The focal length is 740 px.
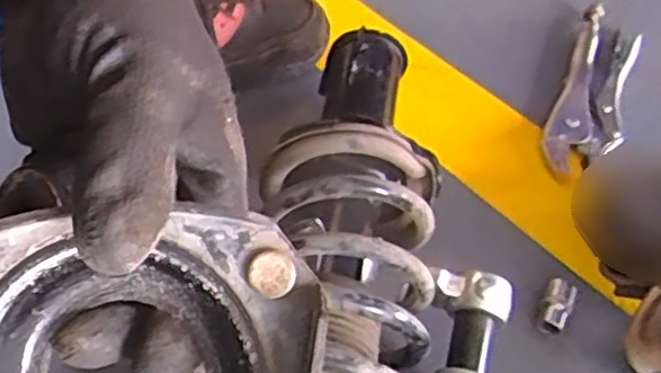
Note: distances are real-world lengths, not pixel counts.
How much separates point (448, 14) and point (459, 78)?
0.240 m

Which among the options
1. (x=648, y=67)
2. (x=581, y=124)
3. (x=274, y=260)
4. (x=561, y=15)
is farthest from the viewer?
(x=648, y=67)

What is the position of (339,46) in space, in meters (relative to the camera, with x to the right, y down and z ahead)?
(0.005, -0.118, 0.631)

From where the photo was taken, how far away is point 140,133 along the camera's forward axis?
19.3 centimetres

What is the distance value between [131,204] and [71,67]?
5.6 cm

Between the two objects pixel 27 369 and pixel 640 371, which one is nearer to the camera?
pixel 27 369

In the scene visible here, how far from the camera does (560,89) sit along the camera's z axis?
28.82 inches

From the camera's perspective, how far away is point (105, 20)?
0.213 meters

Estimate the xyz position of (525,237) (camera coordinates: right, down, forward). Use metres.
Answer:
(0.157, 0.042, 0.631)

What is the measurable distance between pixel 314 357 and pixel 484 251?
44.7 cm

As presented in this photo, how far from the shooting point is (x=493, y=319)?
479mm

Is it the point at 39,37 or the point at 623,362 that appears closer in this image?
the point at 39,37

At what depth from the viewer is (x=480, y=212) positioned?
64.4 cm

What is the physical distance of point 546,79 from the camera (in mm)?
769

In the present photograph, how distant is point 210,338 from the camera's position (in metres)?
0.233

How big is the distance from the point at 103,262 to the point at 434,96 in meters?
0.557

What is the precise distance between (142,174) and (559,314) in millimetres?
436

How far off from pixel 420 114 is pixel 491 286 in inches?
10.73

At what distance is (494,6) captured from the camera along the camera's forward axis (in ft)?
2.996

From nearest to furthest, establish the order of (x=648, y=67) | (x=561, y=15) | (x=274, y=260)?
(x=274, y=260) < (x=561, y=15) < (x=648, y=67)

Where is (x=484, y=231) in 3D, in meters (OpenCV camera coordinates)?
(0.126, 0.038, 0.637)

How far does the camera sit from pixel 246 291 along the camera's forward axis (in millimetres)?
216
